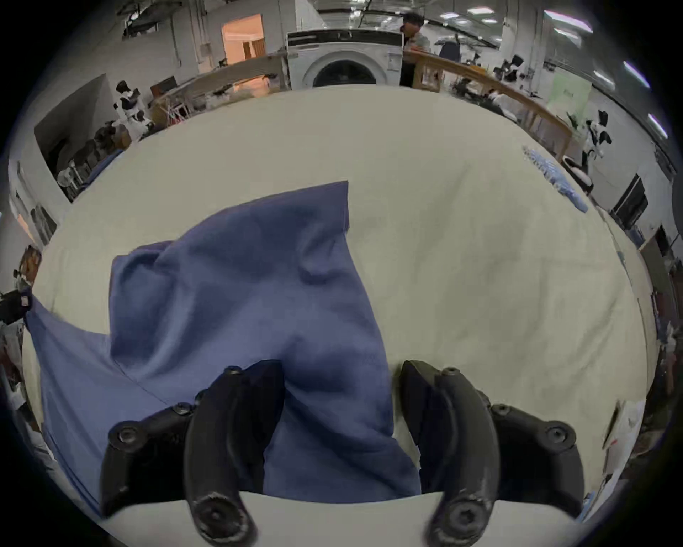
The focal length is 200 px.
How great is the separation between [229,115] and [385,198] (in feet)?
1.545

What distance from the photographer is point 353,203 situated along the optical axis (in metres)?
0.165

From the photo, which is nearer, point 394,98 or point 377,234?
point 377,234

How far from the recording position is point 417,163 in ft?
0.608

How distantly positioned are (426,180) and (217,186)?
21.4cm

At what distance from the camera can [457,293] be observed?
0.116 meters

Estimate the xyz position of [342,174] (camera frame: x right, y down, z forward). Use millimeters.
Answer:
(1, -92, 173)

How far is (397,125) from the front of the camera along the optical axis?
243mm

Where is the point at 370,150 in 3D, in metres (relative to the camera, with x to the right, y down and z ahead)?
(0.033, -0.136, 0.197)

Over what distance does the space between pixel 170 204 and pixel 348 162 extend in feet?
0.685

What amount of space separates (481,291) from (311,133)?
10.41 inches

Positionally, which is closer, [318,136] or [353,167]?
[353,167]

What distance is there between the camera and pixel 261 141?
0.739 feet

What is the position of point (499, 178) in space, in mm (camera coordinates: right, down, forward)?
(201, -121, 186)

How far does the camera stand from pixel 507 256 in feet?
0.422

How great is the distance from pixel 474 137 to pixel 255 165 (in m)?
0.352

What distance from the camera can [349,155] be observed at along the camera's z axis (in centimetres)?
19.2

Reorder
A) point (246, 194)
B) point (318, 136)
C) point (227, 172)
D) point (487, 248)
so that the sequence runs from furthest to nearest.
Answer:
point (318, 136)
point (227, 172)
point (246, 194)
point (487, 248)

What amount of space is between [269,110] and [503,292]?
47.8cm

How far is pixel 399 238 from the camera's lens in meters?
0.137

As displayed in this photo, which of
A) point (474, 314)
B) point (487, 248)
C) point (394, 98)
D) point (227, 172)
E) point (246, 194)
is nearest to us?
point (474, 314)

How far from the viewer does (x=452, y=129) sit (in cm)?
25.7

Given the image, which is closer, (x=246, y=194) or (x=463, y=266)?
(x=463, y=266)
